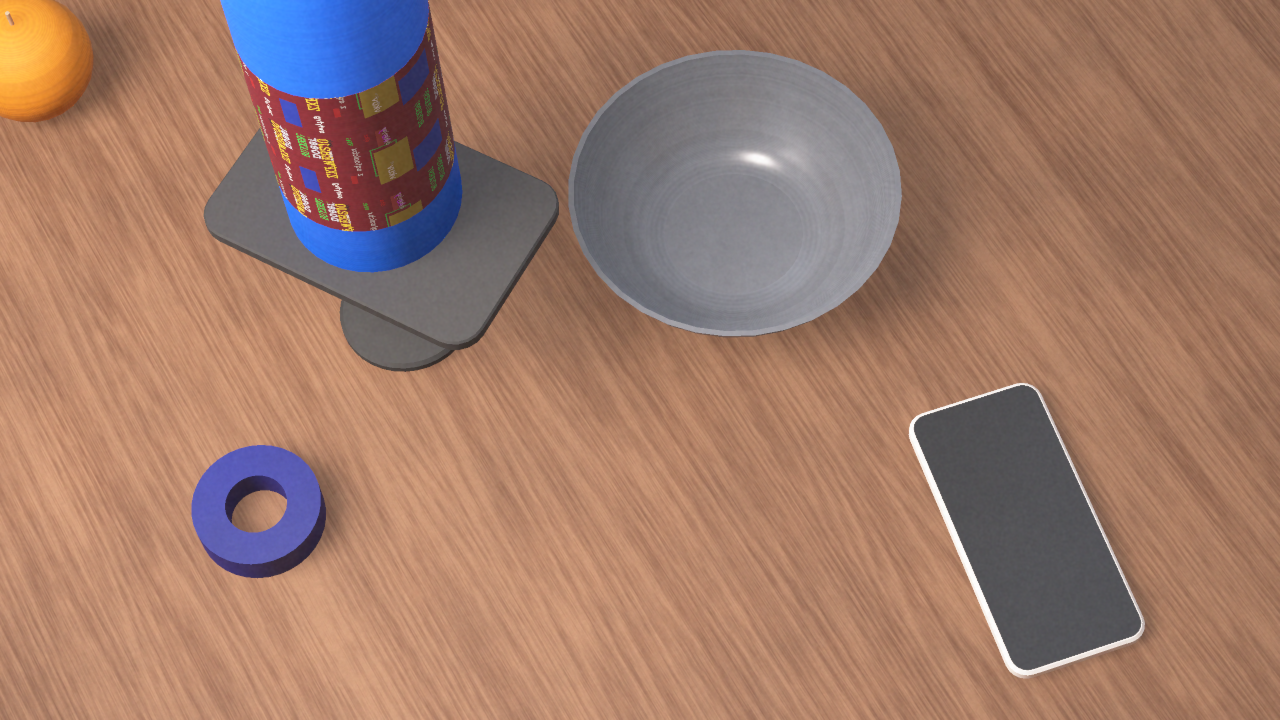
If I'm looking through this camera, how far away is the bowl at pixel x=734, y=193? Round it.
Answer:
131 cm
Calculate the distance from the phone at pixel x=1025, y=531 to the bowl at pixel x=734, y=193. Round it.
Answer:
25 cm
What distance is the phone at pixel x=1025, y=531 from the camera at? Round it.
Answer:
121 cm
The point at x=257, y=92 — depth? Round it.
Answer:
106 cm
How big is the depth gap between the point at x=523, y=5 and the point at x=397, y=140? Round it.
Answer:
30 cm
